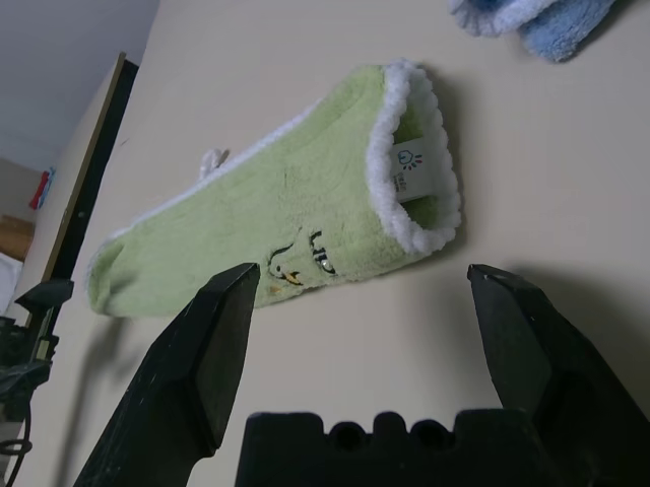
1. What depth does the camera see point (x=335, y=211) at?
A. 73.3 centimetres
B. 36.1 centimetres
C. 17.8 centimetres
C. 17.8 centimetres
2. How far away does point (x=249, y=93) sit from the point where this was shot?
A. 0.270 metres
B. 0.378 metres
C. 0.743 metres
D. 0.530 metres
B. 0.378 metres
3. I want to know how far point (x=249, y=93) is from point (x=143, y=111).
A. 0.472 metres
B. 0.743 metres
A. 0.472 metres
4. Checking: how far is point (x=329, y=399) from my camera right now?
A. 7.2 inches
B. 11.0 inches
A. 7.2 inches
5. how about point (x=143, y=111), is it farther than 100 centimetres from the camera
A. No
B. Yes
A. No
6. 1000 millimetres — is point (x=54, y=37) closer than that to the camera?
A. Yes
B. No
B. No
